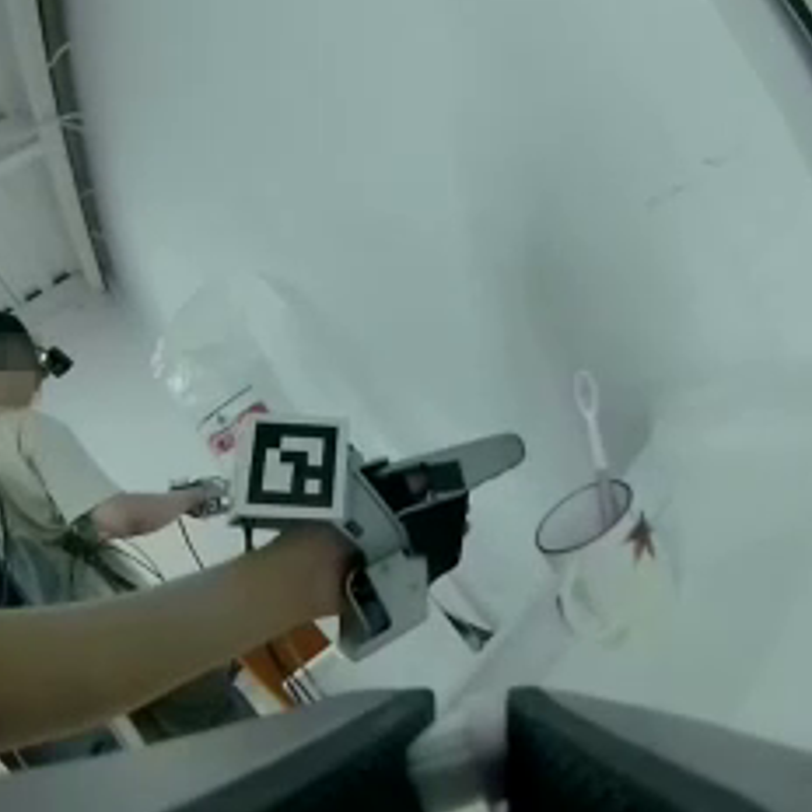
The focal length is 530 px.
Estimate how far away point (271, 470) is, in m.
0.303
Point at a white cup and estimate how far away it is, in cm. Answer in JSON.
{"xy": [600, 544], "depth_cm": 32.6}
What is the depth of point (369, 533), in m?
0.313
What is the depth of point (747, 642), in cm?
29.3
